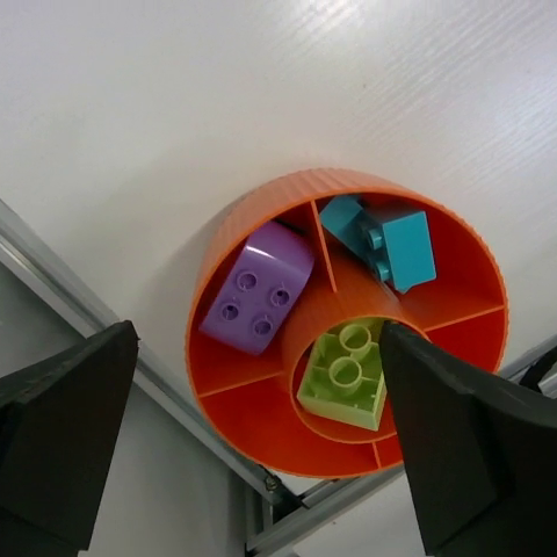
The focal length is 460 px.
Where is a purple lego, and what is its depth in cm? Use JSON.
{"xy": [270, 272], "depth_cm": 19.3}
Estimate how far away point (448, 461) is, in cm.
9.5
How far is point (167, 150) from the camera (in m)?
0.256
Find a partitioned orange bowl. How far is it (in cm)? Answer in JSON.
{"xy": [255, 411], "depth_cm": 23.8}
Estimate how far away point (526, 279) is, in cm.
30.6
